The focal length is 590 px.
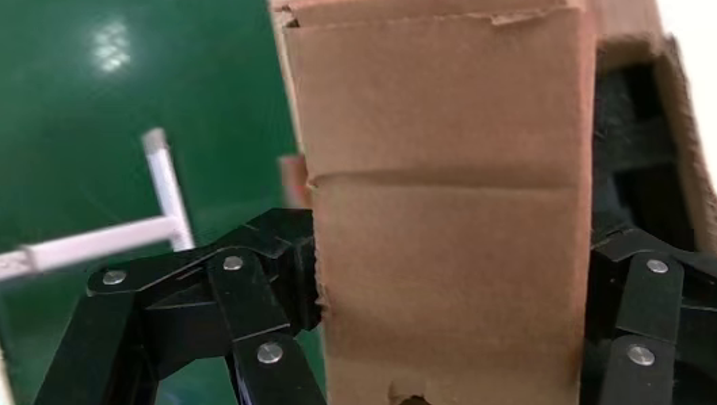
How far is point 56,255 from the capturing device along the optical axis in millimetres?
1352

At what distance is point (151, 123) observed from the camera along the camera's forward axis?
1.600m

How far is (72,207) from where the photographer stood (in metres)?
1.832

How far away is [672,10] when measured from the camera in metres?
0.478

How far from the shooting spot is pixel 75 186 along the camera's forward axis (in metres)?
1.798

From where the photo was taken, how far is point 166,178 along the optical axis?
1617mm

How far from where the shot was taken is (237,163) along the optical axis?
151.8 cm

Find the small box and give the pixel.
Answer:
(443,178)
